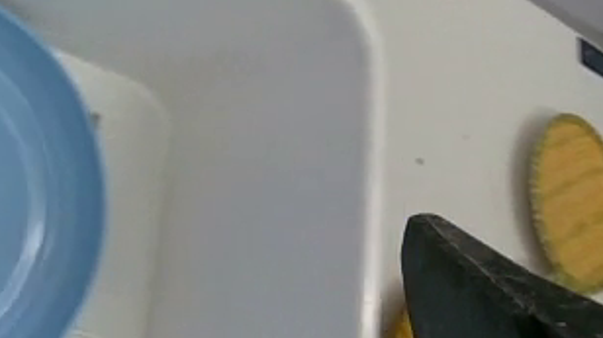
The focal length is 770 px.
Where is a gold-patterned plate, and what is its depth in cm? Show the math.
Pixel: (576, 184)
Edges: (556, 117), (599, 290)
Size in the image = √((599 − 556)² + (290 − 117)²) = 178 px
True size ≈ 17.4 cm
Depth = focal length × true size ÷ size in the image = 770 × 17.4 ÷ 178 = 75.3 cm
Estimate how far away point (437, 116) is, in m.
0.663
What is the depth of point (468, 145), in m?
0.685
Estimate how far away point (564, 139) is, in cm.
76.2
